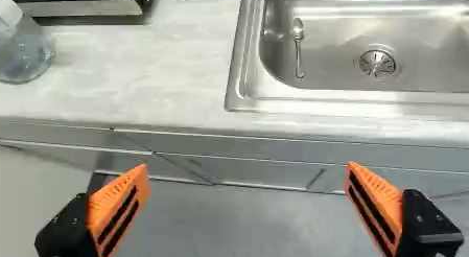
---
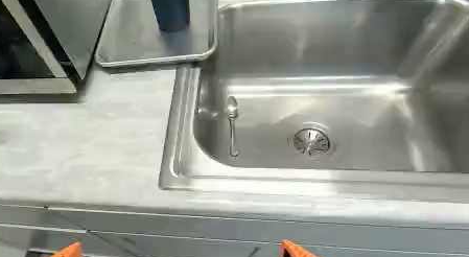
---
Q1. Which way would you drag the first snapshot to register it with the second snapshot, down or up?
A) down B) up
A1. A) down

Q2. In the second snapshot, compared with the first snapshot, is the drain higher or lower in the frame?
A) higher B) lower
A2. B) lower

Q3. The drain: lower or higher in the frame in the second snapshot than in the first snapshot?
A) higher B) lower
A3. B) lower

